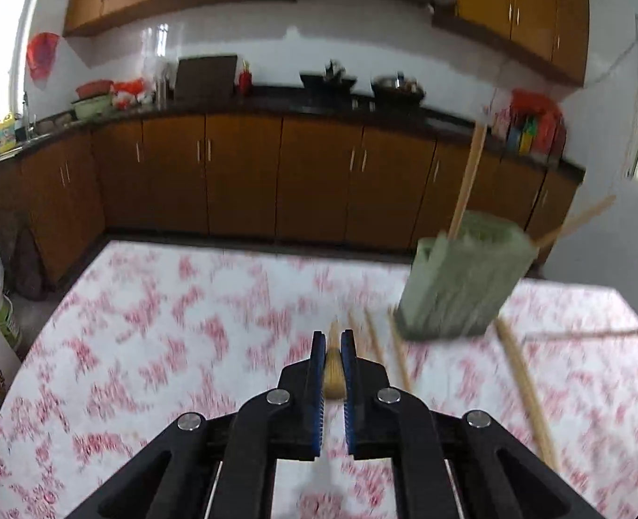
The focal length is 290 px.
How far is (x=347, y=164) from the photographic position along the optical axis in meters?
1.347

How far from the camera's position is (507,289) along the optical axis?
0.934 ft

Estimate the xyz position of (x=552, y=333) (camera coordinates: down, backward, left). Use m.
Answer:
(0.118, -0.347, -0.380)

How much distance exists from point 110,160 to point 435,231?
75.40 inches

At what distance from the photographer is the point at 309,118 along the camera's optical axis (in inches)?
48.04

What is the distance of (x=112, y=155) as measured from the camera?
1235 millimetres

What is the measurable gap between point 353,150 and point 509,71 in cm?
148.3

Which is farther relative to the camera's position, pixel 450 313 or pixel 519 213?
pixel 519 213

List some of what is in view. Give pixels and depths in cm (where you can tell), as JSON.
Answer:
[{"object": "floral-clothed worktop", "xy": [147, 361], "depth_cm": 25.0}, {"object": "pale wooden chopstick", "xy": [333, 375]}]

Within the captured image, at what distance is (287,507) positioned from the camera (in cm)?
16.0

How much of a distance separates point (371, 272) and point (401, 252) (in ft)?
4.232

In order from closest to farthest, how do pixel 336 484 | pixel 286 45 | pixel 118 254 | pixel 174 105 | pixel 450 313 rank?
pixel 336 484 < pixel 450 313 < pixel 118 254 < pixel 174 105 < pixel 286 45

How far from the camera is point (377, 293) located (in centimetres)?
38.7

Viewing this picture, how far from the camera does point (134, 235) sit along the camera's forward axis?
1535 millimetres

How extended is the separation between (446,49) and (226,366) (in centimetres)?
210.6

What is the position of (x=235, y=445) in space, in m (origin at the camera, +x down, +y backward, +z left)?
(0.045, -0.058, 0.021)

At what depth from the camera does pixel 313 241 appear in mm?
1594

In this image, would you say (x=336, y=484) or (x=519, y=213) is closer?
(x=336, y=484)
